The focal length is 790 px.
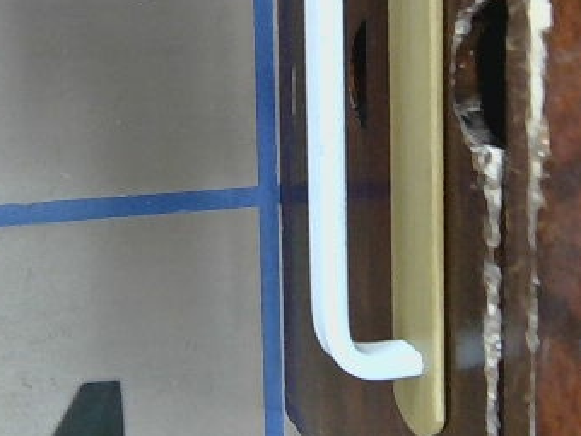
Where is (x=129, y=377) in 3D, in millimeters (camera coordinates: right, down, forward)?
(-76, 75, 382)

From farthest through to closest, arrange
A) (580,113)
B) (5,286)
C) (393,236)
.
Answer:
(5,286) → (393,236) → (580,113)

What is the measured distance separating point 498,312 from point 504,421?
2.8cm

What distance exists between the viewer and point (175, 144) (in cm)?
37.1

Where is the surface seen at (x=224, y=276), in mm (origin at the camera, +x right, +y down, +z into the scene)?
(-32, 28, 389)

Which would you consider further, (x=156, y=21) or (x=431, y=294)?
(x=156, y=21)

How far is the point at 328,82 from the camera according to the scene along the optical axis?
0.721 ft

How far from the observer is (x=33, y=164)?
1.155 ft

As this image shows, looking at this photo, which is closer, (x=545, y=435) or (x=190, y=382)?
(x=545, y=435)

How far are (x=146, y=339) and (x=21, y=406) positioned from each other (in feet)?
0.204

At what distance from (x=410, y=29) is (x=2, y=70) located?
0.658ft

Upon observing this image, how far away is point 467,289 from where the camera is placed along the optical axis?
21.4 cm

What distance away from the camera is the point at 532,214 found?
7.52 inches

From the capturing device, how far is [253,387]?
1.324 ft

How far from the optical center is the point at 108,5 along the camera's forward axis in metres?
0.350

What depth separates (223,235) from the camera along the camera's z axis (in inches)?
15.16

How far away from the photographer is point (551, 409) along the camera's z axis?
0.661ft

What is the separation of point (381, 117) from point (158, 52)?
0.149 meters

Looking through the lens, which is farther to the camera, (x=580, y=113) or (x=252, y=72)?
(x=252, y=72)

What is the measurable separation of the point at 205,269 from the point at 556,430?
213 millimetres

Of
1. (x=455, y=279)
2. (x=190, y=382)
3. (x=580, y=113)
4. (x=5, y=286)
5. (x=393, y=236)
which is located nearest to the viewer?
(x=580, y=113)

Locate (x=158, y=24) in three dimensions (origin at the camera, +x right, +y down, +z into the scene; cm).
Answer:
(-6.1, -8.9, 35.9)

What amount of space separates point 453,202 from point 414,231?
1.9cm
